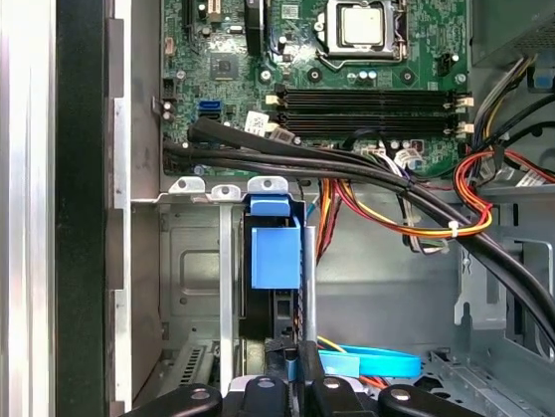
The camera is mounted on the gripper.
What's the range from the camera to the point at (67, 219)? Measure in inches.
5.7 in
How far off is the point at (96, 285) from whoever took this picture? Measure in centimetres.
14.7 cm
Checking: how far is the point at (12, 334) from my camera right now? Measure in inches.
12.4 in
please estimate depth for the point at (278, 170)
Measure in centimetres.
24.0 cm
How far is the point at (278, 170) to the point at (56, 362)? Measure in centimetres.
15.0 cm
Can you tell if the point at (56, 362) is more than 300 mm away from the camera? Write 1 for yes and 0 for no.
0
